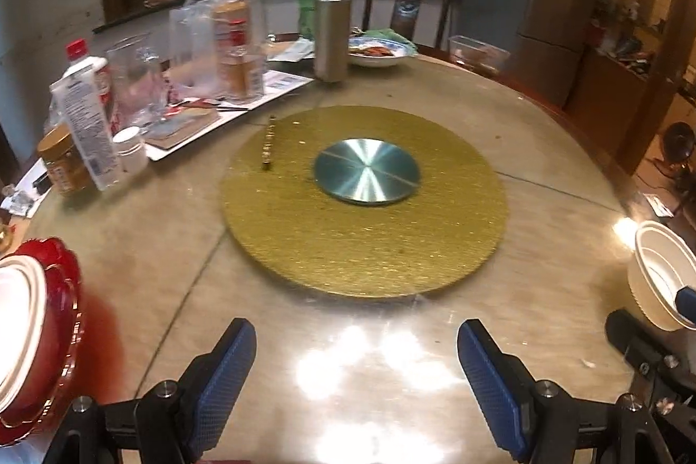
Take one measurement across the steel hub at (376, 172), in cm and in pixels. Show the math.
Physical size ≈ 12.3 cm
Endpoints: (313, 168), (420, 175)
Size in the image = √((420 - 313)² + (175 - 168)²) = 107 px
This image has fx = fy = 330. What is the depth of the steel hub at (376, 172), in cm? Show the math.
Depth = focal length × physical size / size in the image = 330 × 12.3 / 107 = 37.9 cm
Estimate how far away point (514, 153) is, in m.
0.469
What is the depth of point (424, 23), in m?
1.237
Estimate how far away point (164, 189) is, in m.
0.364
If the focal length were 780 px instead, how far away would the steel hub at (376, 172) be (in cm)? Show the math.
Depth = focal length × physical size / size in the image = 780 × 12.3 / 107 = 89.7 cm
